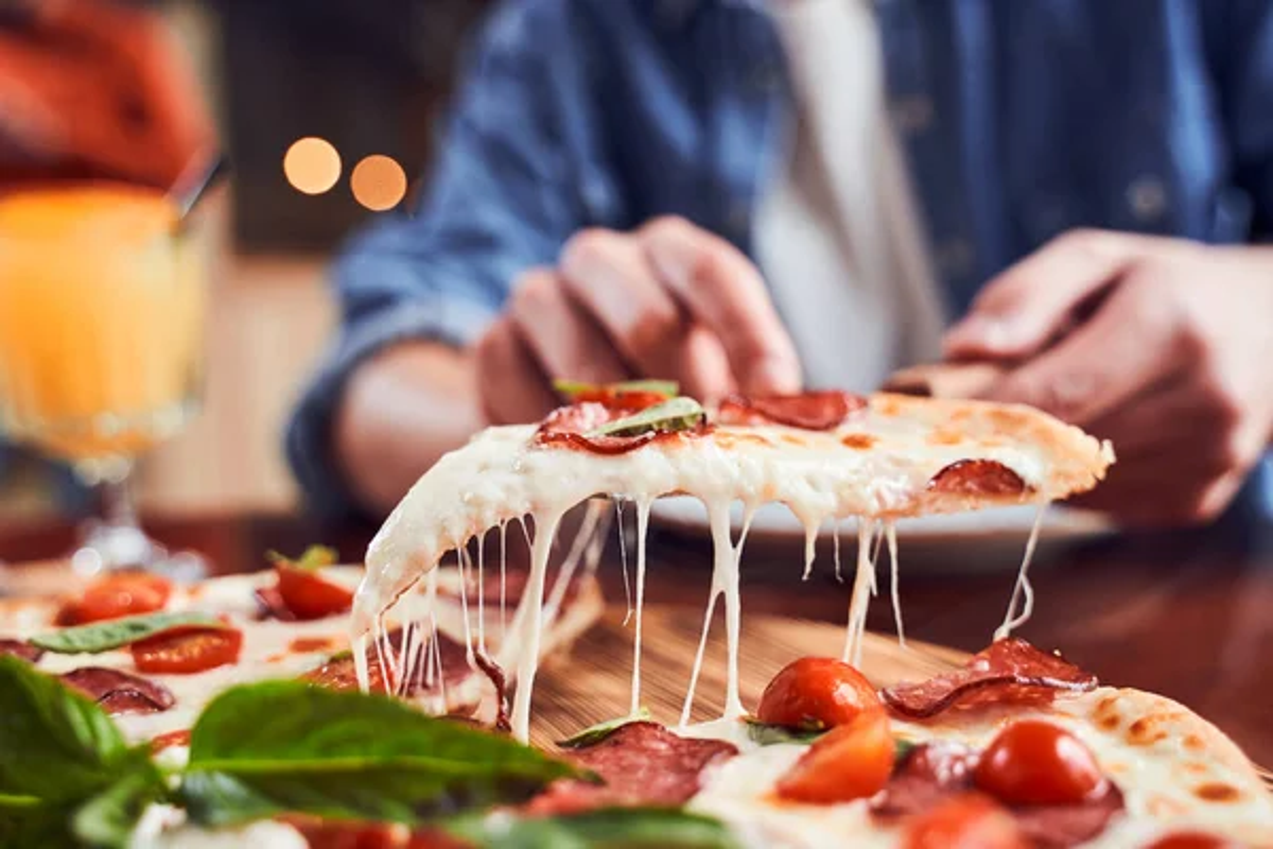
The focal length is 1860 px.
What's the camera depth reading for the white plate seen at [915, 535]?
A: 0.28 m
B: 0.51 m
B
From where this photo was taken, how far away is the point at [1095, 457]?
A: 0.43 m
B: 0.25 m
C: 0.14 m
A
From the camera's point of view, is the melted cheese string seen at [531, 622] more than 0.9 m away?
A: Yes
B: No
B
